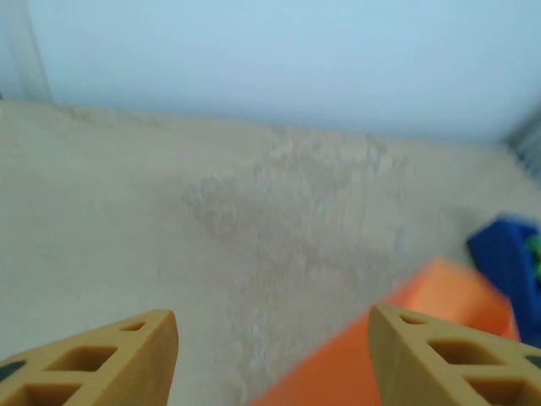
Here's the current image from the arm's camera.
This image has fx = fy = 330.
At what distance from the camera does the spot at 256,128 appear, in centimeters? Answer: ~49.9 centimeters
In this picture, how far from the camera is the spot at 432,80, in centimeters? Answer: ~57.1 centimeters
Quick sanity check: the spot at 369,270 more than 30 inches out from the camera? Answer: No
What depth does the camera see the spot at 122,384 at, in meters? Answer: ~0.063 meters
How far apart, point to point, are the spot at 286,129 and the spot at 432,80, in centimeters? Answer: ~28.3 centimeters
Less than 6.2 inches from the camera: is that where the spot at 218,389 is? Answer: No
